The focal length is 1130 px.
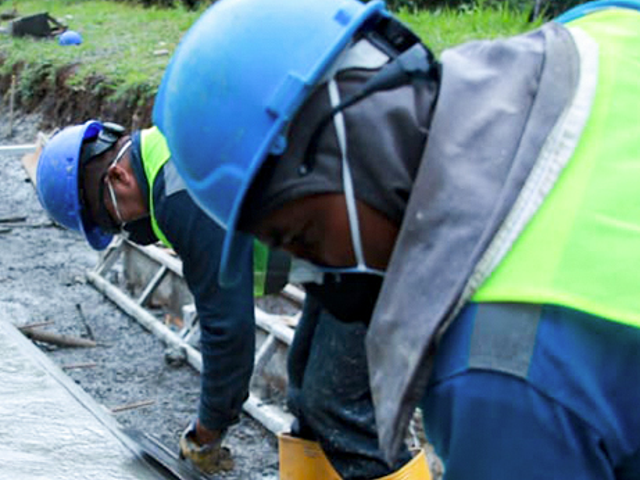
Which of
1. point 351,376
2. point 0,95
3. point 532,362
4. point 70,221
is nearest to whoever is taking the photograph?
point 532,362

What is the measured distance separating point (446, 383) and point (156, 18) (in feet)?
37.2

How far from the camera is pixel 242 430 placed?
409 cm

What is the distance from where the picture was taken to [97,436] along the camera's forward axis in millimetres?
3164

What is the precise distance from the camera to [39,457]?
9.85 feet

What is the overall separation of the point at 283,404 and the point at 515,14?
5095 mm

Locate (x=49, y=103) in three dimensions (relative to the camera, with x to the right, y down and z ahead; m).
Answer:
(-2.31, -1.17, 9.59)

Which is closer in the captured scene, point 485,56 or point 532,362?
point 532,362

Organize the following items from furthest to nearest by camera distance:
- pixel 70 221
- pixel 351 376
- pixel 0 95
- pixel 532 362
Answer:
1. pixel 0 95
2. pixel 70 221
3. pixel 351 376
4. pixel 532 362

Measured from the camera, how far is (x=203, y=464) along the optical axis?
136 inches

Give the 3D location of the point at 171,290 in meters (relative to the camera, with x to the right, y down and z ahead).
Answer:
(-0.70, 0.24, 5.27)

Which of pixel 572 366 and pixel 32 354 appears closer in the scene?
pixel 572 366

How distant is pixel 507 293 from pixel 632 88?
30 centimetres

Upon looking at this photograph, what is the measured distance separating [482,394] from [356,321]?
33 centimetres

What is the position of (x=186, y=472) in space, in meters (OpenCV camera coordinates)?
(-0.38, 0.67, 3.17)

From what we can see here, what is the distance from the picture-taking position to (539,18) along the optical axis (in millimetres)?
11488

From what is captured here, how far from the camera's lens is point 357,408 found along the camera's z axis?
107 inches

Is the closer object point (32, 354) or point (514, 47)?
point (514, 47)

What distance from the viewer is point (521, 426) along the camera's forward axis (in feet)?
3.36

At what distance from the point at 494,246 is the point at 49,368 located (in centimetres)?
285

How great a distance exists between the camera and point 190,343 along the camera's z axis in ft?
15.4

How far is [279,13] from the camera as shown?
1210 mm

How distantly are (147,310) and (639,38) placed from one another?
13.8 ft
